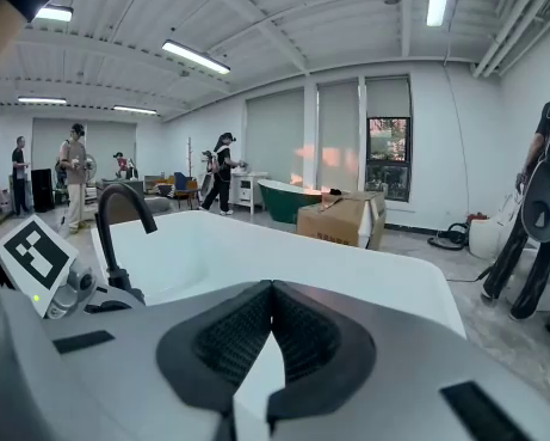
Operator: Distance from camera to the green tub: does it exceed 2 m? Answer skip if you can't see it.
Robot: yes
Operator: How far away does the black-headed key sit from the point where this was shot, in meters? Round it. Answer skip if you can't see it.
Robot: skip
